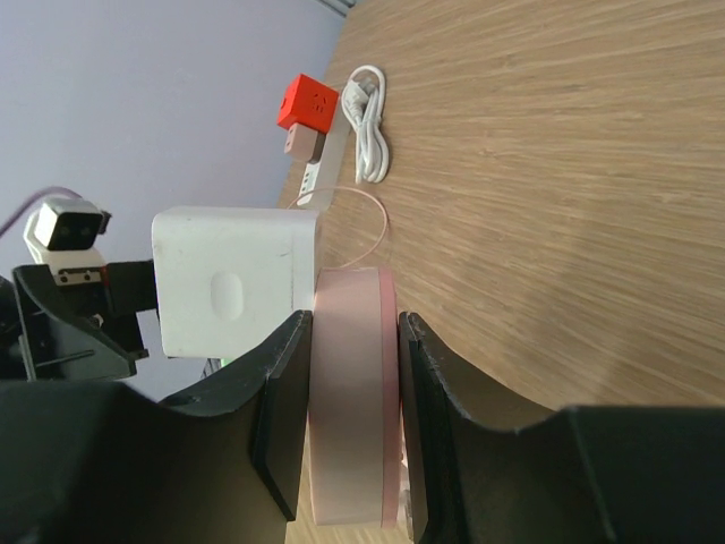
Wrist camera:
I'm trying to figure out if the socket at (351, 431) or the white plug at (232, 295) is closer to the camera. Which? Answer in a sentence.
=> I'd say the socket.
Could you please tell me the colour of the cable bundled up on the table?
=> White
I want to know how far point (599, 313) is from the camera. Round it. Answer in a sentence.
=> It's about 10 inches away.
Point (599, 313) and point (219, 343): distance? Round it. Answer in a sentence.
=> The distance is about 8 inches.
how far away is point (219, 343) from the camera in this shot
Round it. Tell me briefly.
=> 6 inches or so.
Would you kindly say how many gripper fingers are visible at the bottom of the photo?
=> There are two gripper fingers.
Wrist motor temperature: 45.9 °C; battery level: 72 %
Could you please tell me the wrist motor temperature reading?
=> 45.9 °C
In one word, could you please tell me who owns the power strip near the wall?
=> Unknown
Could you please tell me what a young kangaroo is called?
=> A joey
